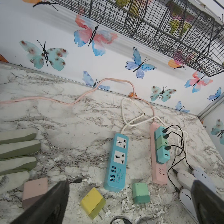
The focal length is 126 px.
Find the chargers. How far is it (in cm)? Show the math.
Location: (92, 202)
Edges: (85, 196), (100, 210)
Span in pixels = sqrt((100 - 85)^2 + (210 - 196)^2) = 21 px
Real span: about 4.5 cm
Depth = focal length * real span / span in pixels = 126 * 4.5 / 21 = 27.0 cm
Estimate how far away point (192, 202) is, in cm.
39.5
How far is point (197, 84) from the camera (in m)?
0.686
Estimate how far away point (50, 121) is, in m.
0.384
